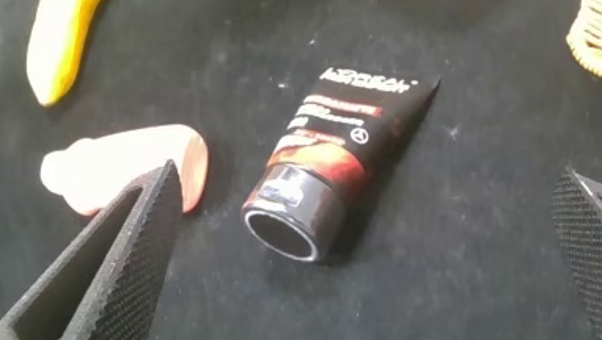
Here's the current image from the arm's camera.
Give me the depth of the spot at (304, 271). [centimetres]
That's 27.4 cm.
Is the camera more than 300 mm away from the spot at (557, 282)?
no
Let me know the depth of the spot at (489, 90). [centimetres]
Roughly 28.4 cm from the viewpoint.
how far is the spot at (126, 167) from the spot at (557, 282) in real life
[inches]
My estimate is 9.7 in.
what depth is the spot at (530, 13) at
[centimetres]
About 29.6 cm.
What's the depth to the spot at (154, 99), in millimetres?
I'd say 375 mm.
